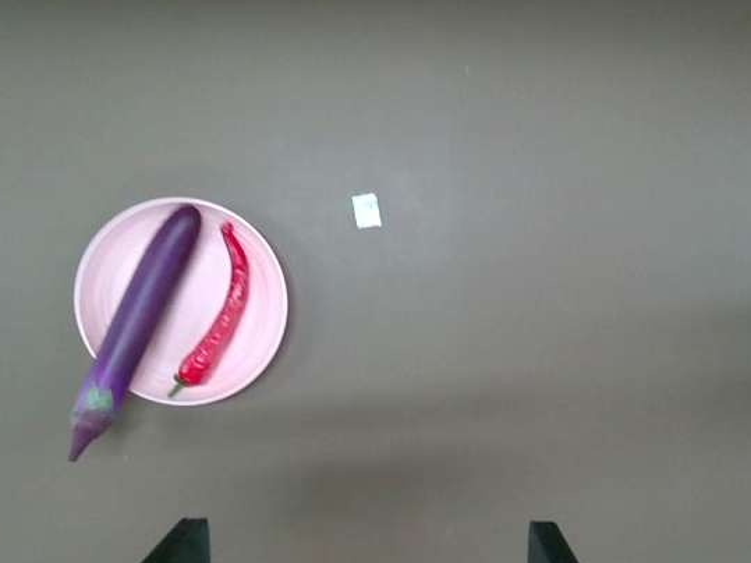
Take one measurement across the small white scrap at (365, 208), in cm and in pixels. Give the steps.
Actual size ≈ 3.5 cm
Edge pixels: (363, 193), (369, 228)
Size in the image = √((369 - 363)² + (228 - 193)²) = 36 px
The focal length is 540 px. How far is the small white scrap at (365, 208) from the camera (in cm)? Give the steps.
Depth = focal length · actual size / size in the image = 540 · 3.5 / 36 = 52.5 cm
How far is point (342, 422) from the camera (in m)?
0.556
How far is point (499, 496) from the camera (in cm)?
57.4
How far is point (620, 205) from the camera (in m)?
0.561
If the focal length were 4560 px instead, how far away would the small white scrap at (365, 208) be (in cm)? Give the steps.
Depth = focal length · actual size / size in the image = 4560 · 3.5 / 36 = 443.3 cm
